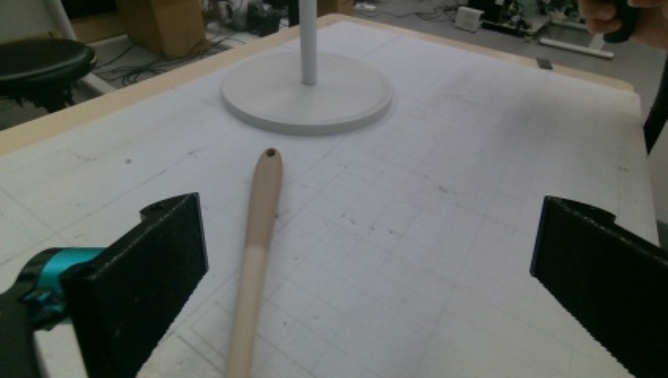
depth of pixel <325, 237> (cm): 25.2
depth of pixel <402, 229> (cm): 26.2
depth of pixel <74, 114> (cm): 35.9
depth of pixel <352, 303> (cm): 21.2
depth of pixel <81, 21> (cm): 211.6
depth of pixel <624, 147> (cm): 37.5
